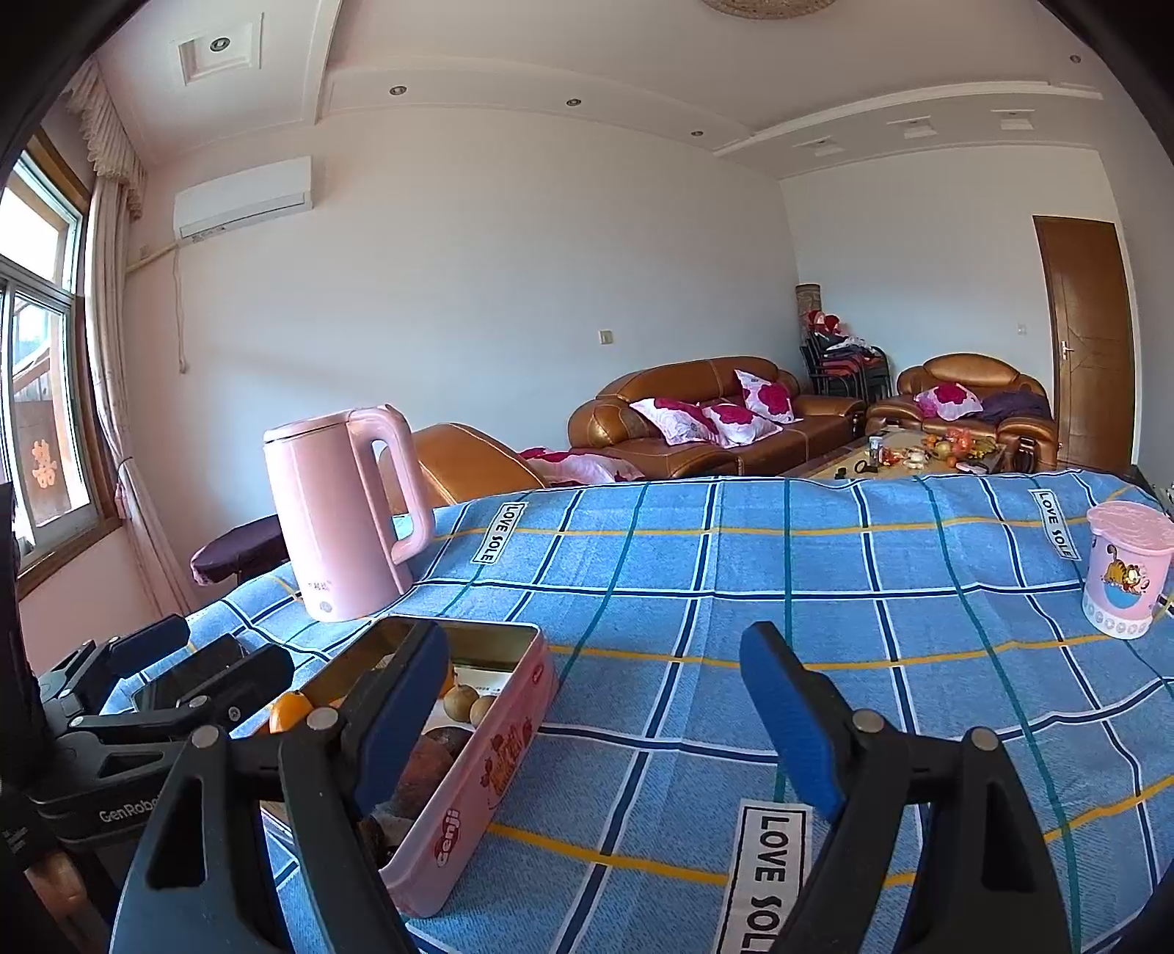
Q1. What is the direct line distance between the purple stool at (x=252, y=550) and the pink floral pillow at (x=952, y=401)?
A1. ~411.5 centimeters

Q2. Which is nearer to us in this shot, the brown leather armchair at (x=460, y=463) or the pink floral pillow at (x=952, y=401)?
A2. The brown leather armchair

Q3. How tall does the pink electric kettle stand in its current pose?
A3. ~19.4 centimeters

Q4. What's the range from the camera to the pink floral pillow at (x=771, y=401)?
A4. ~289.4 centimeters

